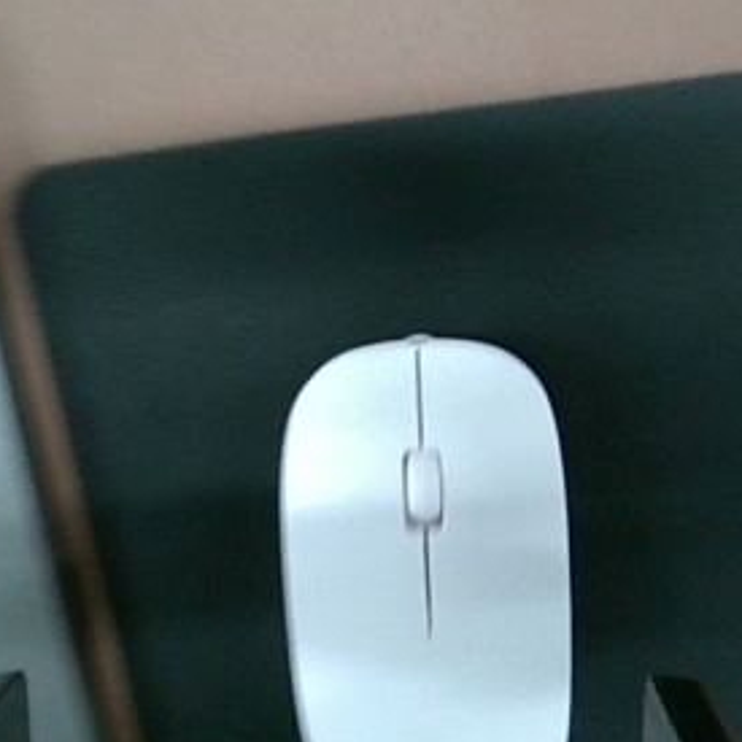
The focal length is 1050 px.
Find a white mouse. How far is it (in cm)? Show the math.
Position in the image: (424, 462)
Edges: (285, 581), (568, 570)
Apparent span = sqrt((568 - 285)^2 + (581 - 570)^2) = 283 px
Actual span ≈ 6.0 cm
Depth = focal length * actual span / apparent span = 1050 * 6.0 / 283 = 22.3 cm
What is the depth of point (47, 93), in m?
0.208
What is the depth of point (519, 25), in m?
0.204
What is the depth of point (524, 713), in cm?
23.2
